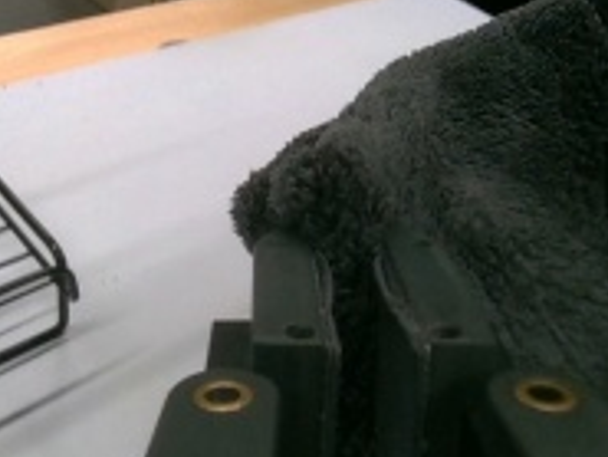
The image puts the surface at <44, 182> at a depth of 14 inches.
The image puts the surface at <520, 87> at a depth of 7 inches.
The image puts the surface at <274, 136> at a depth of 17 inches.
